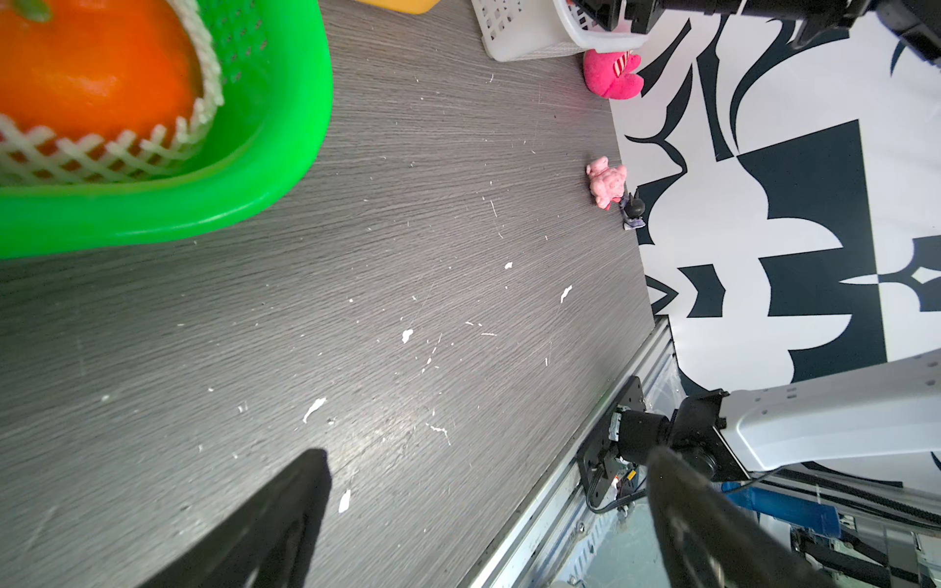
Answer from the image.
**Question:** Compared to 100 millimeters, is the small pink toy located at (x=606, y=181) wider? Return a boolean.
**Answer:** False

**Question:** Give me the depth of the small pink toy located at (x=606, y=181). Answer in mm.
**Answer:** 473

